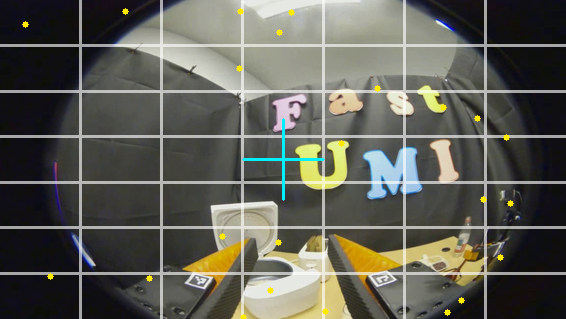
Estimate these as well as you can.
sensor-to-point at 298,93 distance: 128 centimetres.
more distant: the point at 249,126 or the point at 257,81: The point at 257,81.
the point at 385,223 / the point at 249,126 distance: 137 centimetres.
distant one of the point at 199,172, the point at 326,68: The point at 326,68.
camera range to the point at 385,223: 71 centimetres.
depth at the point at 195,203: 90 centimetres.
